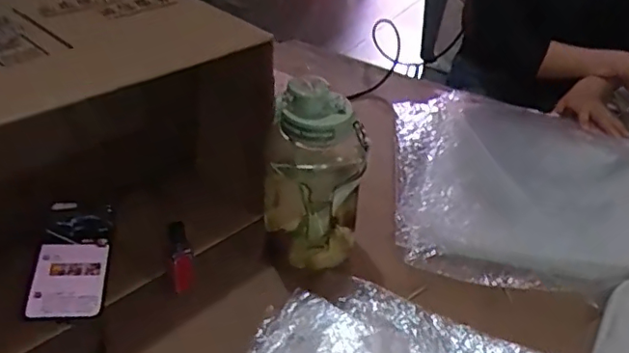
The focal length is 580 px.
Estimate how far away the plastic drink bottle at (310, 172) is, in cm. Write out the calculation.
Edge pixels: (327, 82), (294, 267)
Physical size ≈ 20.5 cm
Size in pixels = √((327 − 294)² + (267 − 82)²) = 188 px
Depth = focal length × physical size / size in pixels = 580 × 20.5 / 188 = 63.2 cm
